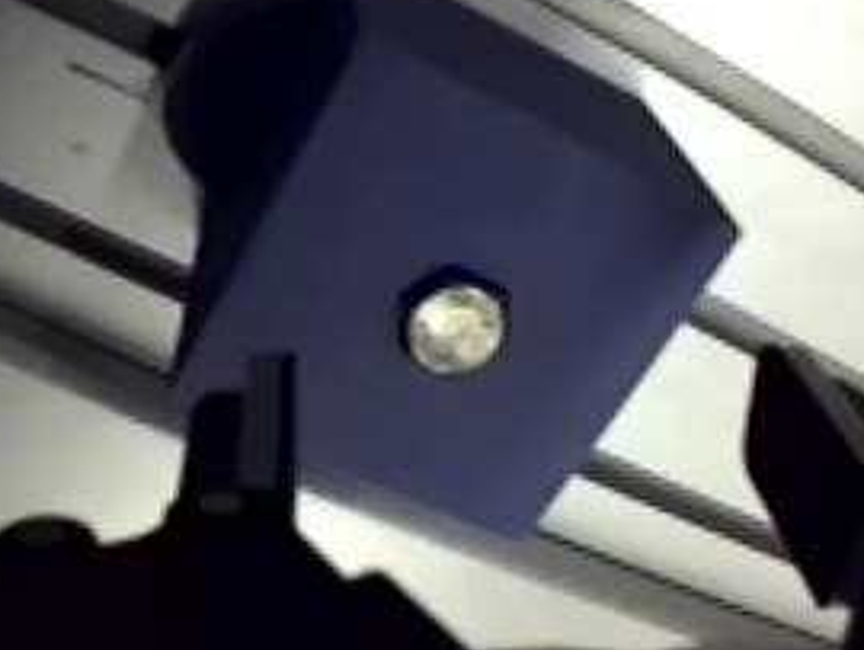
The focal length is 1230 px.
**For my lab report, what is the width of the small shiny bolt at (x=459, y=315), in cm?**
~1.7 centimetres

